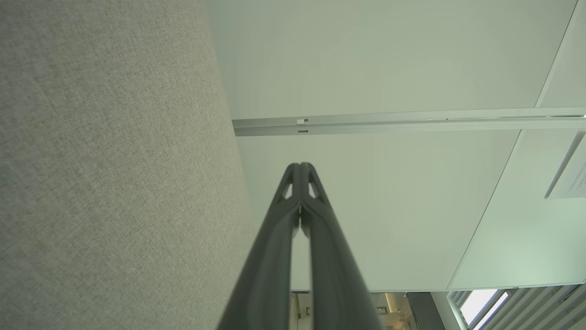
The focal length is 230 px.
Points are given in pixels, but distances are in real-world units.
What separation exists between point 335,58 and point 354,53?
0.053 metres

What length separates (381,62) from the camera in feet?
2.069

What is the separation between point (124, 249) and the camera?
163 mm

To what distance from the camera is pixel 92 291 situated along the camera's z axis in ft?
0.450

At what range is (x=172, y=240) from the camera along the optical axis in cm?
21.7

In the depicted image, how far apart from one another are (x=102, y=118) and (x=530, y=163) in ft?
3.945

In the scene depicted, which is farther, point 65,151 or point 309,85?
point 309,85

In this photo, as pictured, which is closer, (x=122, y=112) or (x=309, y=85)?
(x=122, y=112)

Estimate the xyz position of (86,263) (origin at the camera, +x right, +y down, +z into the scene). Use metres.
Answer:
(-0.134, 0.070, 0.134)

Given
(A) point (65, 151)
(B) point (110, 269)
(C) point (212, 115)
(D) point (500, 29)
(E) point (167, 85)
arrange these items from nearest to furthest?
(A) point (65, 151), (B) point (110, 269), (E) point (167, 85), (C) point (212, 115), (D) point (500, 29)

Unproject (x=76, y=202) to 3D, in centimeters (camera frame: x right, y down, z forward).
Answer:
(-13.4, 3.0, 13.0)

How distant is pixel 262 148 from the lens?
810mm

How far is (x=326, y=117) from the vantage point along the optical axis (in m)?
0.725

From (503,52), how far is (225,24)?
77.5 centimetres

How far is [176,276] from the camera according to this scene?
0.222 meters

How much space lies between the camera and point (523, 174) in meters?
0.816

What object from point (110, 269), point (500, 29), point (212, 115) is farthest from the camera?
point (500, 29)

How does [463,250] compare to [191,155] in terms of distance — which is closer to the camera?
[191,155]

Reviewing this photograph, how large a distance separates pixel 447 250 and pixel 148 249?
1233 mm

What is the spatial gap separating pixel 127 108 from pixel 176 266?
6.32 inches

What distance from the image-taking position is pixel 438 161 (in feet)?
2.615

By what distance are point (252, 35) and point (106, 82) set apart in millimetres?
540

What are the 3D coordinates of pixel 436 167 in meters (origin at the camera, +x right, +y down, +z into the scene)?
(0.524, 0.049, 0.812)
